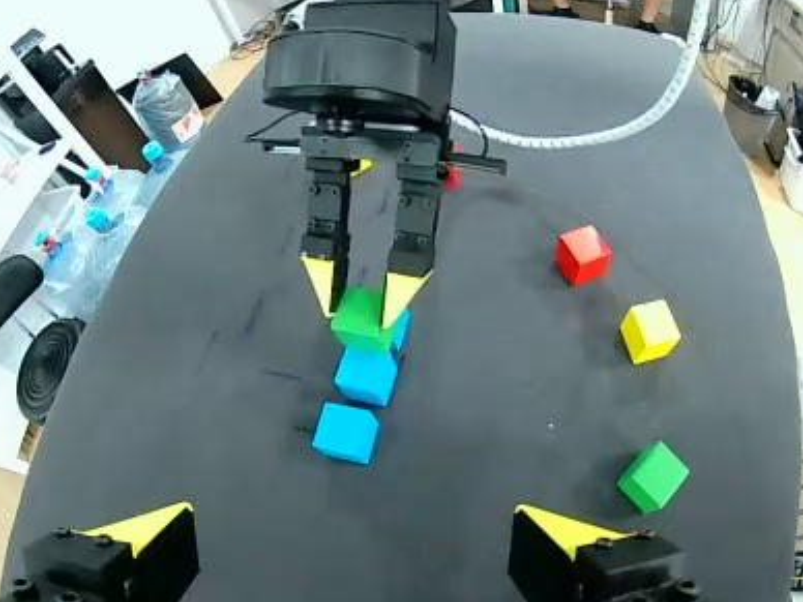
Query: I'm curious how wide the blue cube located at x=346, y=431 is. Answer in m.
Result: 0.036 metres
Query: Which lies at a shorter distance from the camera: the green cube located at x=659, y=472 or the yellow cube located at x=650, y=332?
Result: the green cube
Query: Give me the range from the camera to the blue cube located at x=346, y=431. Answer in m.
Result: 0.266 metres
